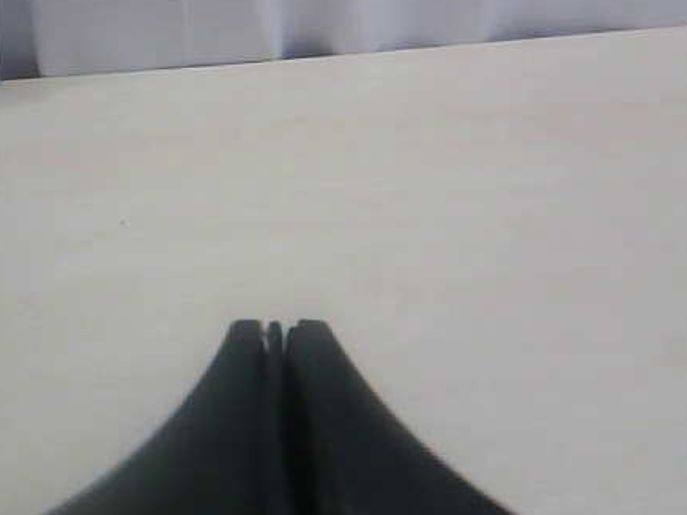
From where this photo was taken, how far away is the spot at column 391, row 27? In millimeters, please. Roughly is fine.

654 mm

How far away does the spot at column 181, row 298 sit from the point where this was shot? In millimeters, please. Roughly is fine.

419 mm

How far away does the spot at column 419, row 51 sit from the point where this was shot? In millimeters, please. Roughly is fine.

660 mm

